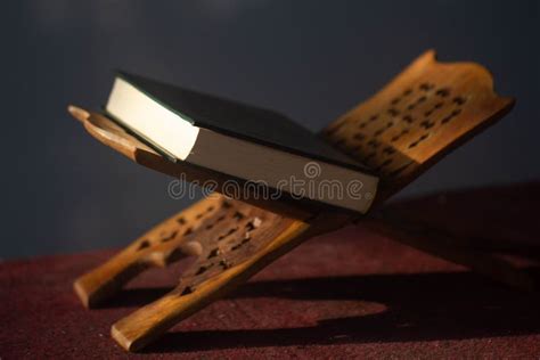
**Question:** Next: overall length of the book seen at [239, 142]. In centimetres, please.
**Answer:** roughly 21.1 cm

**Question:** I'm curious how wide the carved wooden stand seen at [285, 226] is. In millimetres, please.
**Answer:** roughly 195 mm

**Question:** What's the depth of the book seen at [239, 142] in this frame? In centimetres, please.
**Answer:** roughly 86.9 cm

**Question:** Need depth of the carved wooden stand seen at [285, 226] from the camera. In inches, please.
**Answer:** roughly 36.4 in

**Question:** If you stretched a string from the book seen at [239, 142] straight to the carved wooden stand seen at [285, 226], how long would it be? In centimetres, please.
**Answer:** roughly 8.9 cm

